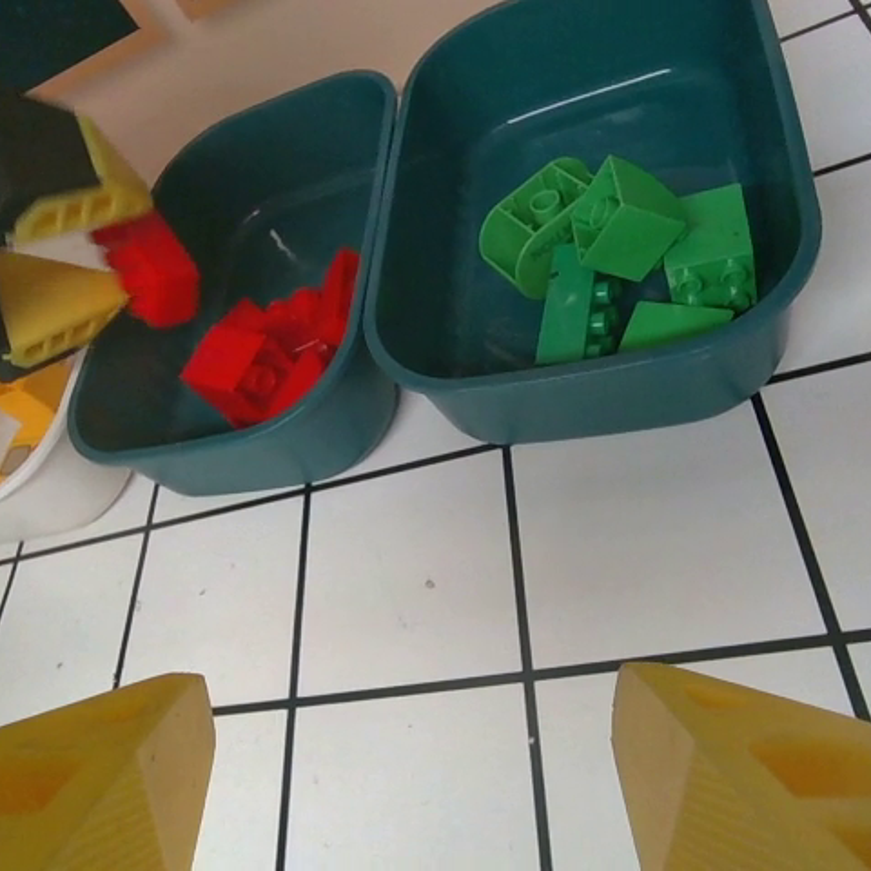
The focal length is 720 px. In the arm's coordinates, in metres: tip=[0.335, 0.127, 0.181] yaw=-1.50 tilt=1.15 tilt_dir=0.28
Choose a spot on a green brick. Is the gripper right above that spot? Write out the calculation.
Green brick: at (630, 218)
Going straight down, the gripper lands at: (644, 854)
Gap right in the image ≈ 0.048 m
Gap up in the image ≈ 0.199 m
Image right, in the arm's axes = (cos(yaw), sin(yaw)) = (cos(-1.50), sin(-1.50)) = (0.071, -0.997)
Image up, in the arm's axes = (-sin(yaw), cos(yaw)) = (0.997, 0.071)
Move = gap right × image right + gap up × image up = 0.048 × (0.071, -0.997) + 0.199 × (0.997, 0.071) = (0.202, -0.034) m
New position = tip + move = (0.335, 0.127) + (0.202, -0.034) = (0.537, 0.093) m
Length of the move = √(0.202² + (-0.034)²) = 0.205 m
Lined up (within 0.02 m)? 0.205 ≥ 0.02, so no
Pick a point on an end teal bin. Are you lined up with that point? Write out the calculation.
End teal bin: at (274, 189)
Going straight down, the gripper lands at: (644, 854)
Gap right in the image ≈ -0.149 m
Gap up in the image ≈ 0.383 m
Image right, in the arm's axes = (cos(yaw), sin(yaw)) = (cos(-1.50), sin(-1.50)) = (0.071, -0.997)
Image up, in the arm's axes = (-sin(yaw), cos(yaw)) = (0.997, 0.071)
Move = gap right × image right + gap up × image up = -0.149 × (0.071, -0.997) + 0.383 × (0.997, 0.071) = (0.371, 0.176) m
New position = tip + move = (0.335, 0.127) + (0.371, 0.176) = (0.706, 0.303) m
Length of the move = √(0.371² + 0.176²) = 0.411 m
Lined up (within 0.02 m)? 0.411 ≥ 0.02, so no
